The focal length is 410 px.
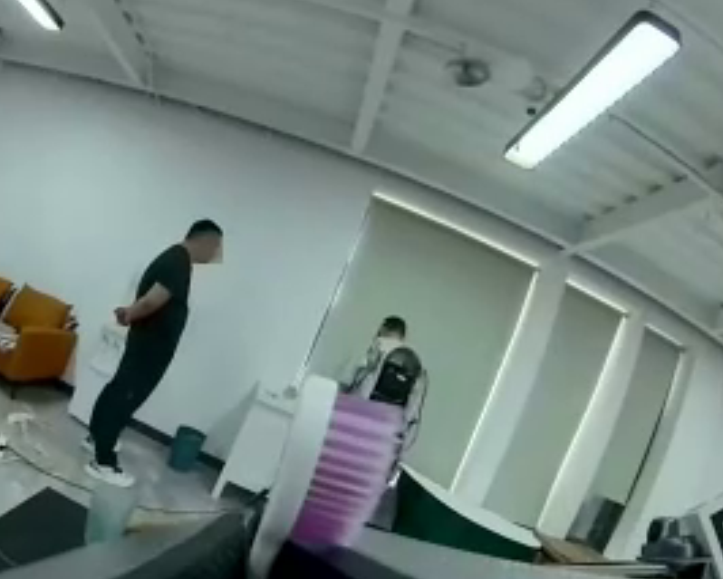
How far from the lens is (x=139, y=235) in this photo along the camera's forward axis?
2.828 metres

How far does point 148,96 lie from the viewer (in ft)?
9.806

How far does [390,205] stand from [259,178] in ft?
3.412

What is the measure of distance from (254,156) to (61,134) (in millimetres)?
1738

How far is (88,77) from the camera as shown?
114.19 inches

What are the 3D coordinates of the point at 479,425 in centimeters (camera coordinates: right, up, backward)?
(95.3, -104.1, -318.5)

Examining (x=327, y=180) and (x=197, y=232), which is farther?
(x=327, y=180)

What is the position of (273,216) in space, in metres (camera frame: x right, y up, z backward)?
(-0.655, 0.569, -3.061)

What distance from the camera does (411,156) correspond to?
301.6cm

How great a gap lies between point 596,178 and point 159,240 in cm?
306.5

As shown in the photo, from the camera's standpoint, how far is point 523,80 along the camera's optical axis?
5.611ft

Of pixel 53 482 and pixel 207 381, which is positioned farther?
pixel 207 381

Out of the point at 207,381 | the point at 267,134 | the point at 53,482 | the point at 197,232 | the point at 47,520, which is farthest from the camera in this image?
the point at 267,134

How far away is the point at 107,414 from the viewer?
185.4cm

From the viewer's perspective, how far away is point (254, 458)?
234.3 cm

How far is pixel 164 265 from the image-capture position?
2.035 metres

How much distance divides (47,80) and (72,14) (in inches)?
35.83

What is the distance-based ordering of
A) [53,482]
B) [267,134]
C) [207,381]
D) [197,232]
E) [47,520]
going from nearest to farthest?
[47,520]
[53,482]
[197,232]
[207,381]
[267,134]

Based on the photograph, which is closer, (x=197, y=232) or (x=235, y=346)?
(x=197, y=232)

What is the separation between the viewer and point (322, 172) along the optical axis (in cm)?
317.9

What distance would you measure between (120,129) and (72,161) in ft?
1.659

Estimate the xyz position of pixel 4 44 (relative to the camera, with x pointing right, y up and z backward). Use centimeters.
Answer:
(-323.8, 251.7, -265.8)

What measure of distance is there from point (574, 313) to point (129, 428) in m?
3.701
